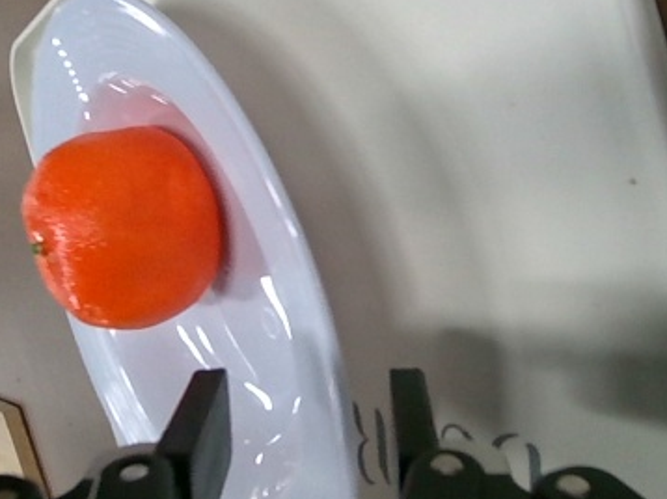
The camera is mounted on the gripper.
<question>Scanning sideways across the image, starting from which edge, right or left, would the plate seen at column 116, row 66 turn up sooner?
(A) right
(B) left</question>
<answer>(B) left</answer>
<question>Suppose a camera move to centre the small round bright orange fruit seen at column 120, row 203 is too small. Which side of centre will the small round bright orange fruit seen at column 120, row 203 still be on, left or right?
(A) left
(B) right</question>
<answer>(A) left</answer>
